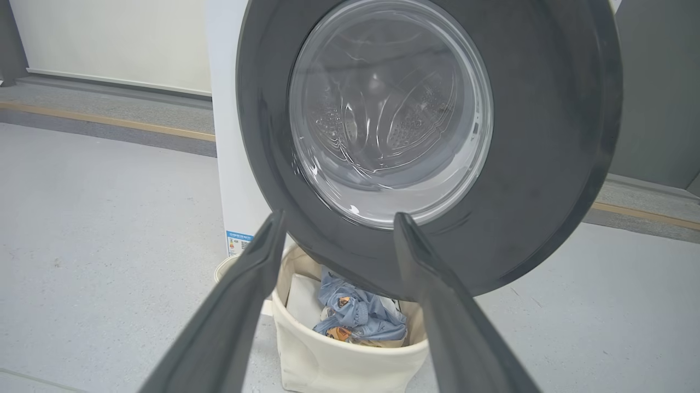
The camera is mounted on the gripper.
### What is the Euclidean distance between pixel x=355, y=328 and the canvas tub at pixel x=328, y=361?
6.4 cm

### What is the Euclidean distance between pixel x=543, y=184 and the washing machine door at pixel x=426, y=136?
26.2 cm

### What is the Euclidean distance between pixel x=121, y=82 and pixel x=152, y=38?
34.9 cm

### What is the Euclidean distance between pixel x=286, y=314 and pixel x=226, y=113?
36.4 cm

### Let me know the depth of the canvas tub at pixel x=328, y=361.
41.6 cm

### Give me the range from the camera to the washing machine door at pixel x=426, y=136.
49.2 cm

